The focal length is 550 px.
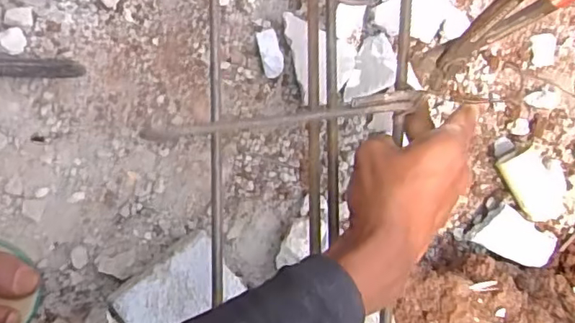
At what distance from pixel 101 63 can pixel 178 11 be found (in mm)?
83

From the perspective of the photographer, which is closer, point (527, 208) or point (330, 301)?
point (330, 301)

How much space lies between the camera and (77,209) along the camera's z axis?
46.5cm

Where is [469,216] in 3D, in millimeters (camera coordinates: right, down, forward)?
(181, 55, 552)

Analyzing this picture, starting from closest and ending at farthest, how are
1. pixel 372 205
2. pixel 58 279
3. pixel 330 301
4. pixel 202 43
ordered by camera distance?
1. pixel 330 301
2. pixel 372 205
3. pixel 58 279
4. pixel 202 43

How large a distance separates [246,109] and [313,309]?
0.837 ft

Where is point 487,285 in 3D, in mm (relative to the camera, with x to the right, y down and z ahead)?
(170, 105, 469)

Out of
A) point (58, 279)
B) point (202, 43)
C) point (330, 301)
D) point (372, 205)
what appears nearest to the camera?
point (330, 301)

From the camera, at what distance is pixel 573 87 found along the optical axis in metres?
0.552

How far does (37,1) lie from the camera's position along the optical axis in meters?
0.483

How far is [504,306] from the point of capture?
0.463 m

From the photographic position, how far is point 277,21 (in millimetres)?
512

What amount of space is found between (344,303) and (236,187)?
22.4 cm

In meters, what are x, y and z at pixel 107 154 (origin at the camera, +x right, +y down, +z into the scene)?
(-0.155, -0.006, 0.476)

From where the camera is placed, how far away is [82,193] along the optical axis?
46.5 cm

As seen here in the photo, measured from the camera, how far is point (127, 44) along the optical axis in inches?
19.56

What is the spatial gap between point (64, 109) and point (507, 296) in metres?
0.410

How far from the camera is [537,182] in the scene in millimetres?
523

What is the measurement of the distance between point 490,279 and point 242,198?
0.745 feet

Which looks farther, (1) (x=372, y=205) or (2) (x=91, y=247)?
(2) (x=91, y=247)

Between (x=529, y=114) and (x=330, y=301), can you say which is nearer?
(x=330, y=301)

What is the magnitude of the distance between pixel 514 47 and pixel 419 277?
0.245 m

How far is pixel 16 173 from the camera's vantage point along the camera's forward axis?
0.455m
